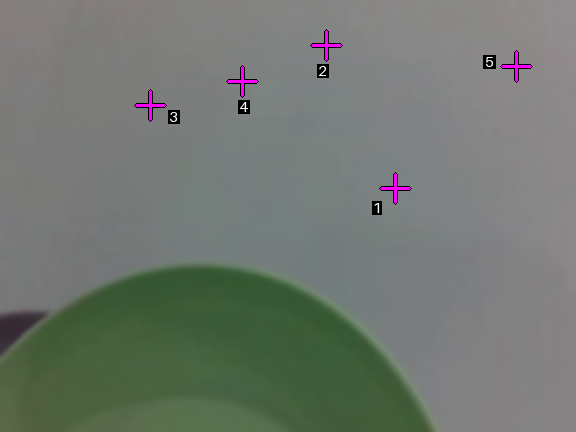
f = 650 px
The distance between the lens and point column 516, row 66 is 21.8 inches.
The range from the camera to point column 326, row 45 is 23.0 inches.
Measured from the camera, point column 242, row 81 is 23.2 inches away.
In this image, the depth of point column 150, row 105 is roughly 23.5 inches.
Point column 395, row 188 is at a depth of 22.0 inches.
